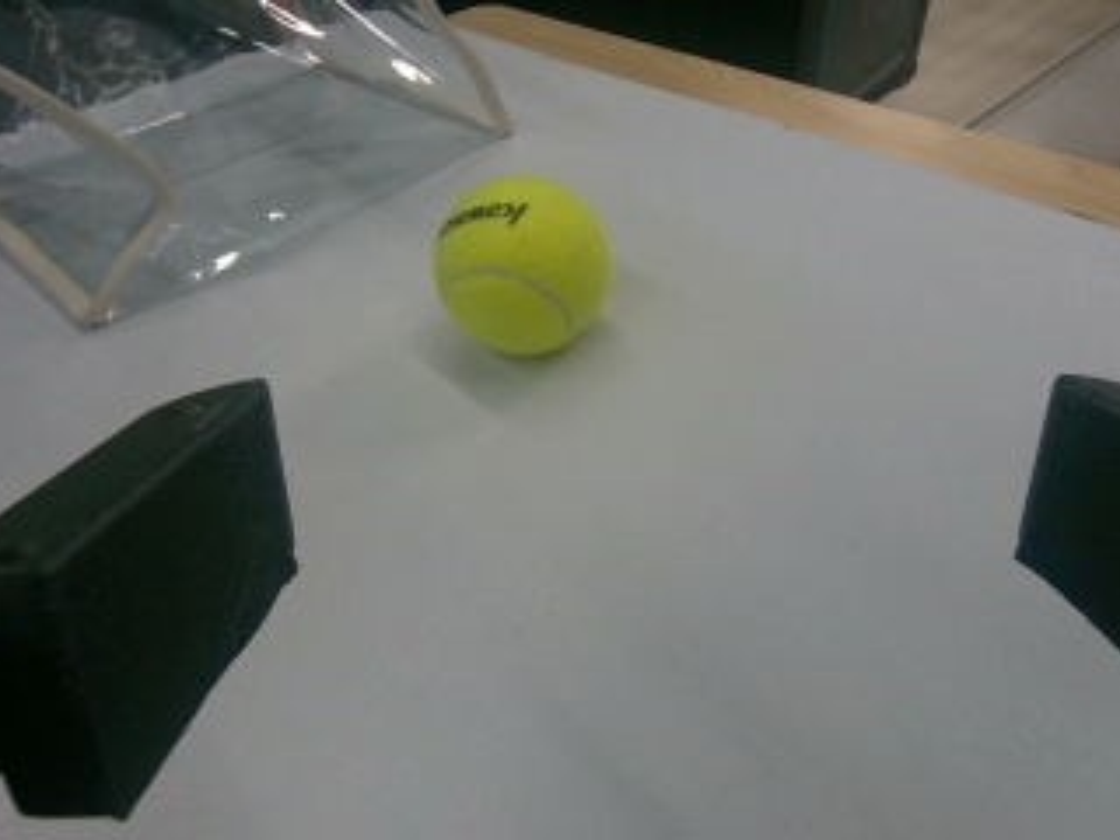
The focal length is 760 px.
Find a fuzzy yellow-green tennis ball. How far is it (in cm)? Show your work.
Location: (523, 267)
Edge pixels: (483, 186), (563, 345)
Size in pixels = √((563 - 483)² + (345 - 186)²) = 178 px
Physical size ≈ 6.3 cm
Distance from the camera = focal length × physical size / size in pixels = 760 × 6.3 / 178 = 26.9 cm
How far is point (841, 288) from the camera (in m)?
0.322
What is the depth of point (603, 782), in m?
0.188
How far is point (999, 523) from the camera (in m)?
0.233
